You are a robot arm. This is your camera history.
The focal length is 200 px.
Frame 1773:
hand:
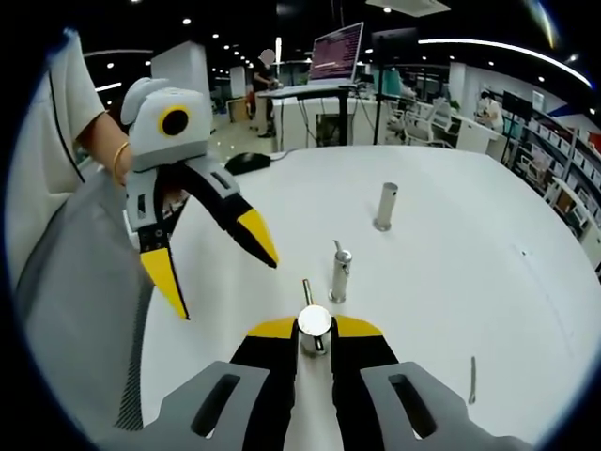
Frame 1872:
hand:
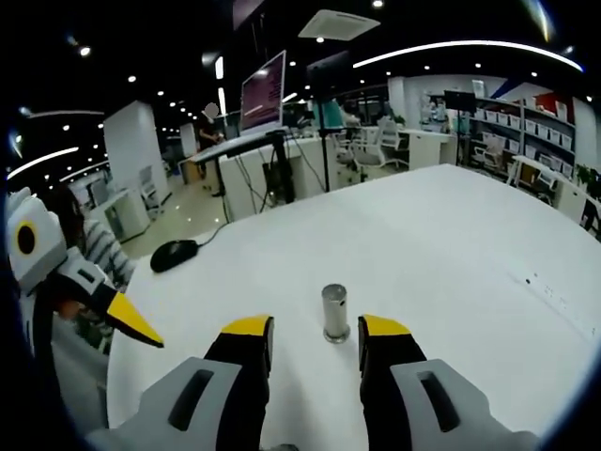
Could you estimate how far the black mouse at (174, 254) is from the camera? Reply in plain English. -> It's roughly 30.4 centimetres from the lens.
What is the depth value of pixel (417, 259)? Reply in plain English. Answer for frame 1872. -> Roughly 24.9 centimetres.
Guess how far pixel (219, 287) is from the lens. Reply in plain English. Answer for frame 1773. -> That's 19.9 centimetres.
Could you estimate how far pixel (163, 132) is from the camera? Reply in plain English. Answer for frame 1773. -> Somewhere near 10.8 centimetres.
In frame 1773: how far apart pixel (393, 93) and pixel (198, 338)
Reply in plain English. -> They're about 197.7 centimetres apart.
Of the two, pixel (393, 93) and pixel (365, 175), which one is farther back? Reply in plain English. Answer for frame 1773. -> Pixel (393, 93), by depth.
